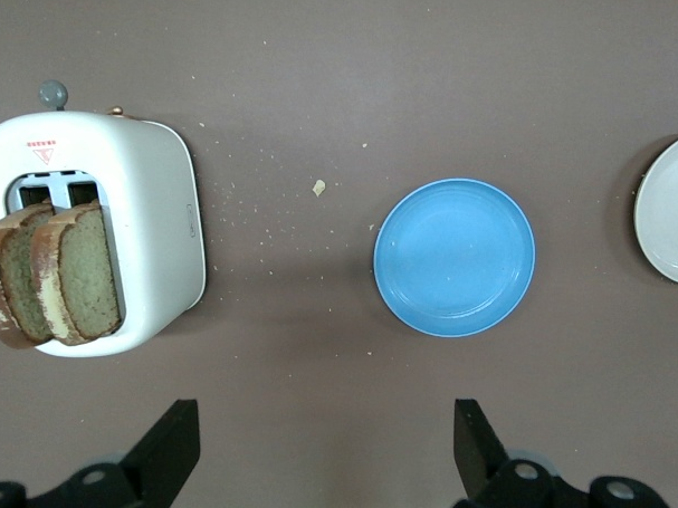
For someone standing behind the camera and looking the same way, is the toaster to their right or left? left
Would a gripper entering from the left border of the photo reach the blue plate at (455, 250) sooner than one entering from the right border? no
